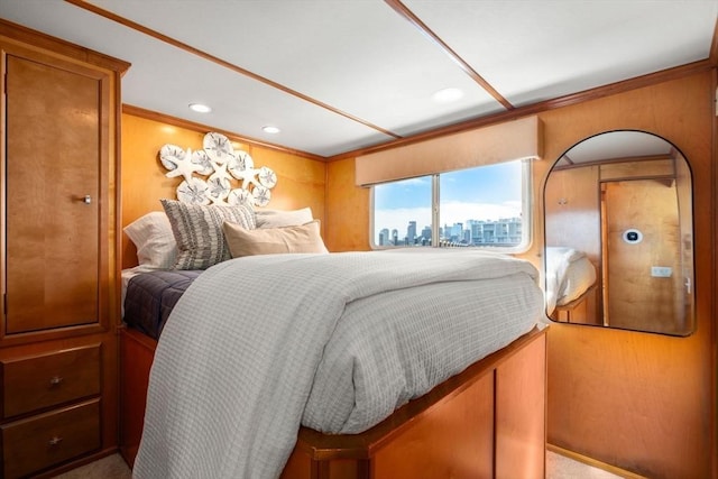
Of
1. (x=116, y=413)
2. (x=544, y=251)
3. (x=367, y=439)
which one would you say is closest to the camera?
(x=367, y=439)

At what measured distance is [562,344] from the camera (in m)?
2.09

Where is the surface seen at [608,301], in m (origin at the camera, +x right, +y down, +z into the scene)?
(1.41, 0.35, 1.92)

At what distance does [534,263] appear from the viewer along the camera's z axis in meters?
2.23

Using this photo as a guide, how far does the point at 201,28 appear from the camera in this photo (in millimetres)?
1473

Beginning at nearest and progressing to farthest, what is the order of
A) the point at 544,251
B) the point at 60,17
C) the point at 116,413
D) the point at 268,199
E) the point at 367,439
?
1. the point at 367,439
2. the point at 60,17
3. the point at 116,413
4. the point at 544,251
5. the point at 268,199

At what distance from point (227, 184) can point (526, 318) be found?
2371mm

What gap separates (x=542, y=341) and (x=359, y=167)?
2.23 m

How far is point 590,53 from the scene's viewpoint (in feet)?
5.37

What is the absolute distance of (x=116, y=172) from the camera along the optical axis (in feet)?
5.72

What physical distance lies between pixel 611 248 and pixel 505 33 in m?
1.31

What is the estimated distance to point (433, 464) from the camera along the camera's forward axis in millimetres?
885

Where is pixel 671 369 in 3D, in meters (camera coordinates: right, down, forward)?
(1.60, 0.67, 1.75)

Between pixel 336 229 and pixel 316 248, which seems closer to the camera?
pixel 316 248

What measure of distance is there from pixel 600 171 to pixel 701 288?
30.0 inches

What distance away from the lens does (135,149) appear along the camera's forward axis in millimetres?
2334

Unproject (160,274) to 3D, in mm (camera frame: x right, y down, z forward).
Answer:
(-1014, 178, 1744)

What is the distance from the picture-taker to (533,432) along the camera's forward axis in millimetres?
1489

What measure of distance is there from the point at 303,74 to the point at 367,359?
66.0 inches

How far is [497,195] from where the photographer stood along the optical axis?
248cm

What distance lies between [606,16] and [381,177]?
6.23 ft

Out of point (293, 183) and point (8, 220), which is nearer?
point (8, 220)
